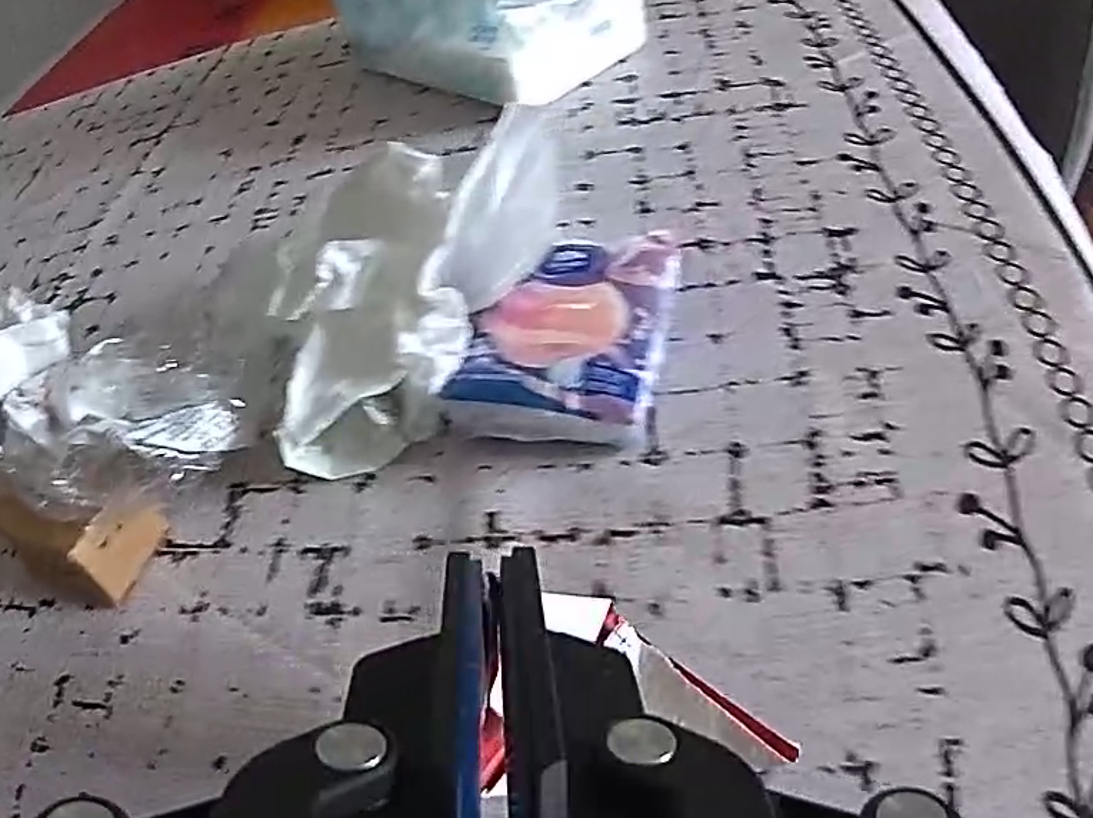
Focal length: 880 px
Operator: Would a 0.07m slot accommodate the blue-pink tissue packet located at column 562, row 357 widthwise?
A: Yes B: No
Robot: A
